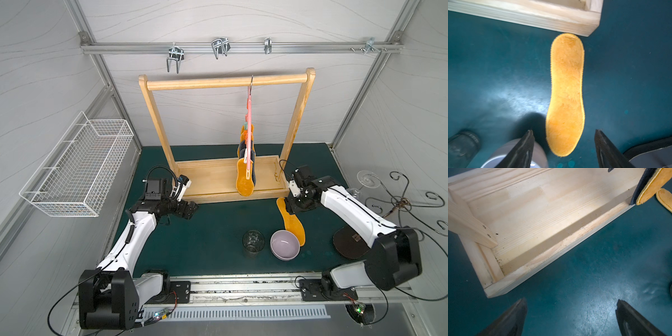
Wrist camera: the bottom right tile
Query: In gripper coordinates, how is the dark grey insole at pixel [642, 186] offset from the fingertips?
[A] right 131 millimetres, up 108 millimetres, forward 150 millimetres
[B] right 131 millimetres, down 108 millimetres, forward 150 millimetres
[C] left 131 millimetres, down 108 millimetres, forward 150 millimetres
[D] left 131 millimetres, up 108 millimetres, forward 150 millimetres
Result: A
